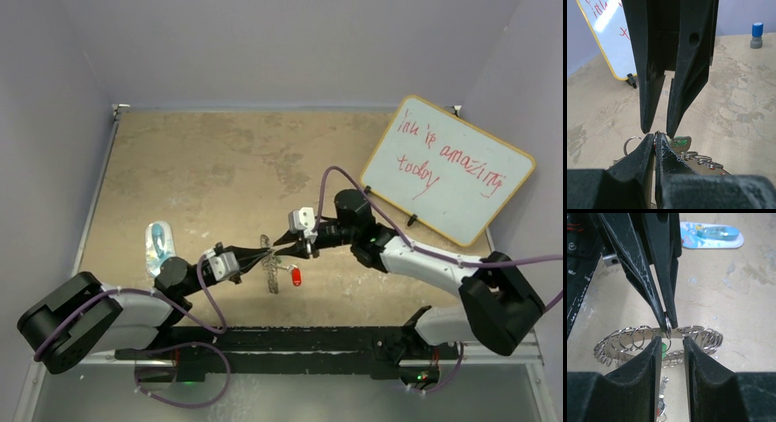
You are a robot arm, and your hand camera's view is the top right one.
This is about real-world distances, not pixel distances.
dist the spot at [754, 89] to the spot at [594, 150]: 352 millimeters
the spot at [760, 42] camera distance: 534 millimeters
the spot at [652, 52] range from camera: 152 millimeters
